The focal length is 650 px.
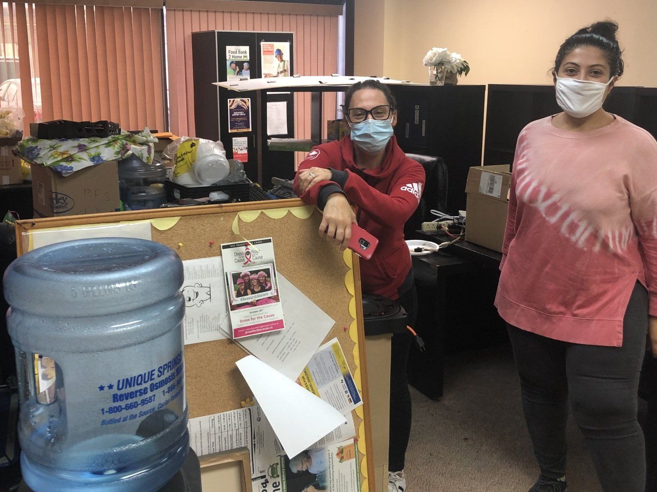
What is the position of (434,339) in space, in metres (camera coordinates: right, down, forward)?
(0.47, 0.42, 2.97)

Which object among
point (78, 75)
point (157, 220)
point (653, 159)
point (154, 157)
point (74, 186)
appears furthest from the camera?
point (78, 75)

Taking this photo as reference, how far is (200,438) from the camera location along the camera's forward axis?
1465 millimetres

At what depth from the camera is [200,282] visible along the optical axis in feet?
4.80

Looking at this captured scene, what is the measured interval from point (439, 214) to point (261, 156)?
0.99 m

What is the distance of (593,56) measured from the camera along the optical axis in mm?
1848

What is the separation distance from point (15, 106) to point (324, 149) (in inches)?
141

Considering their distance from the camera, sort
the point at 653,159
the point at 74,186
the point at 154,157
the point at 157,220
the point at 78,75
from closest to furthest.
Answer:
the point at 157,220 < the point at 653,159 < the point at 74,186 < the point at 154,157 < the point at 78,75

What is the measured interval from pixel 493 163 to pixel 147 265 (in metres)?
2.67

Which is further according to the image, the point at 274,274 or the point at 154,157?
the point at 154,157

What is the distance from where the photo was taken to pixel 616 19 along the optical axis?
4.34 m

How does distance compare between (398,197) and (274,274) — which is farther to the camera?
(398,197)

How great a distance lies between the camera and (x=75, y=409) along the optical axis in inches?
42.1

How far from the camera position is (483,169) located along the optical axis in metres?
2.91

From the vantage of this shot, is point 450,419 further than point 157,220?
Yes

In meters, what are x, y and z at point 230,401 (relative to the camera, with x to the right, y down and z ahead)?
(-0.22, 0.35, 1.49)

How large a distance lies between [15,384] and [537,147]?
7.03ft

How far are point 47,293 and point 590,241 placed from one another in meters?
1.41

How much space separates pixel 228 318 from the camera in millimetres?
1485

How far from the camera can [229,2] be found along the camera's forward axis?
5.51 m

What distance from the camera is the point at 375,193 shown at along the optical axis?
176 centimetres

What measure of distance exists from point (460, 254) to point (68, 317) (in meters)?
2.18

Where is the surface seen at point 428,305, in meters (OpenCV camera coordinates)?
(0.44, 0.27, 2.94)
